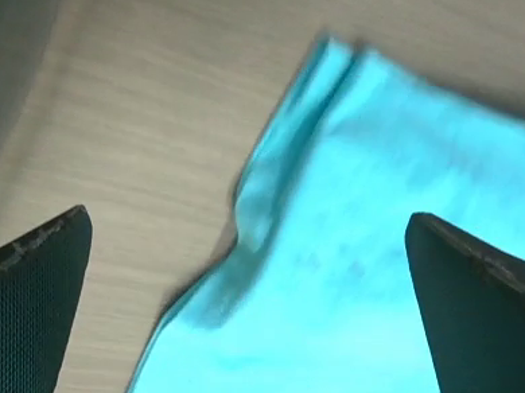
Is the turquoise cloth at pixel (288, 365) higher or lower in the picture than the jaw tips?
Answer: Lower.
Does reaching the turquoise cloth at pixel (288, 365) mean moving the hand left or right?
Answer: right
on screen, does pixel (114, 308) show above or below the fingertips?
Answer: Below.
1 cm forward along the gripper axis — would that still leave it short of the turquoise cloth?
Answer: Yes.
